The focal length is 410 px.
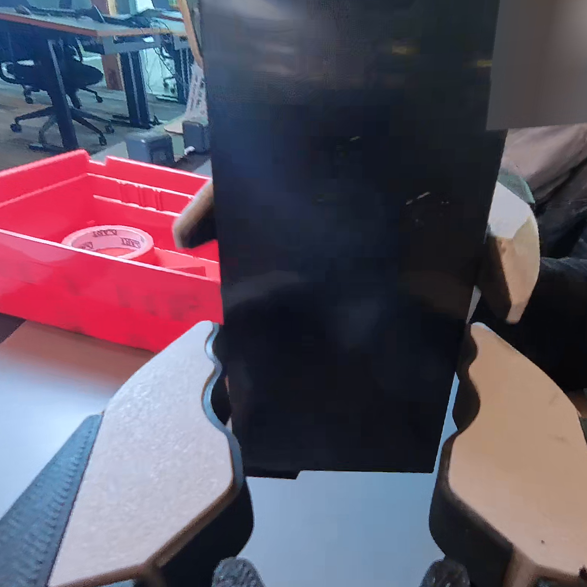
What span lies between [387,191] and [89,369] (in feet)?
1.157

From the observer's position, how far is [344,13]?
0.095 metres

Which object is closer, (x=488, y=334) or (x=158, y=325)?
(x=488, y=334)

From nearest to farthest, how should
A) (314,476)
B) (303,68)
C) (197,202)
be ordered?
(303,68), (197,202), (314,476)

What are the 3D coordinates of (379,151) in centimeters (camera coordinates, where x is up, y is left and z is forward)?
(3.3, -2.1, 10.2)

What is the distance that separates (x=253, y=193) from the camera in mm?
108

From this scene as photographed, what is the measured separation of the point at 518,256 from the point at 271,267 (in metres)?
0.066

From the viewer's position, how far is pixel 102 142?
3551 millimetres

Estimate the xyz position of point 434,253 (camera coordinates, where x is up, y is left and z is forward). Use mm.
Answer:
(10, -38, 107)

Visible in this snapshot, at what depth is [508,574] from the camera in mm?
54

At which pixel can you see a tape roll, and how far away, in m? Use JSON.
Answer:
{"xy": [109, 240], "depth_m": 0.562}

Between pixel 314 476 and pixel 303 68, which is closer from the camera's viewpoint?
pixel 303 68

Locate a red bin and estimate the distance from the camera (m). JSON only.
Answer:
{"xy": [40, 276], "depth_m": 0.382}

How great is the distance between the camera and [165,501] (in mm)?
68

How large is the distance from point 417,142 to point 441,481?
0.077m

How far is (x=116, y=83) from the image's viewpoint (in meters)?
5.250

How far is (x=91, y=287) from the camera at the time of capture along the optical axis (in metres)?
0.367

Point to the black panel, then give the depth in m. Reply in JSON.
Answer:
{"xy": [346, 234], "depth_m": 0.108}

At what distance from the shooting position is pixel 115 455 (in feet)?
0.259
